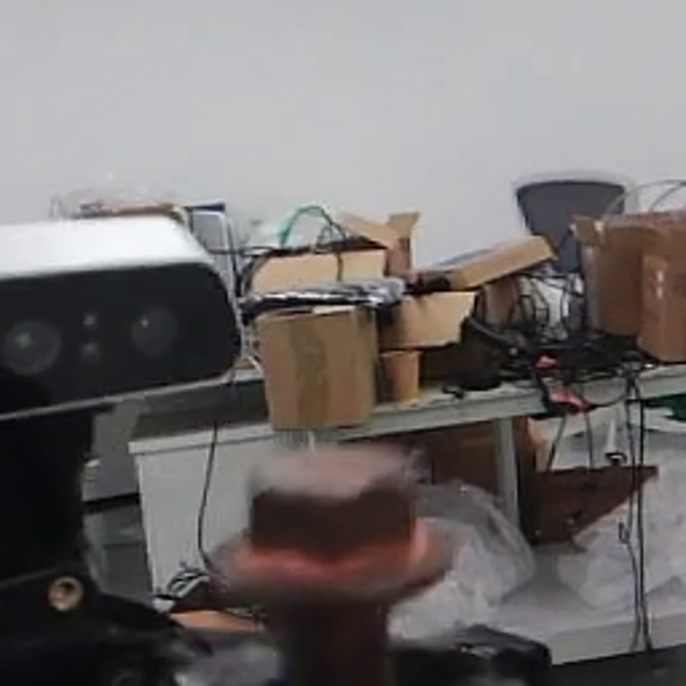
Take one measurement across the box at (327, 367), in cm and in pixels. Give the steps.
True span: about 19.8 cm
Edge pixels: (265, 371), (377, 364)
Span in pixels = sqrt((377 - 265)^2 + (371 - 364)^2) = 112 px
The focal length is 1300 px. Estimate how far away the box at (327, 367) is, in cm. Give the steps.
Depth = focal length * true span / span in pixels = 1300 * 19.8 / 112 = 229.8 cm
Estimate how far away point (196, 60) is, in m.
3.574
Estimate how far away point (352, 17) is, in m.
3.644
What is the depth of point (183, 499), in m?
2.828
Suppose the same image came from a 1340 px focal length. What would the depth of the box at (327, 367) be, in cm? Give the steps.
Depth = focal length * true span / span in pixels = 1340 * 19.8 / 112 = 236.9 cm
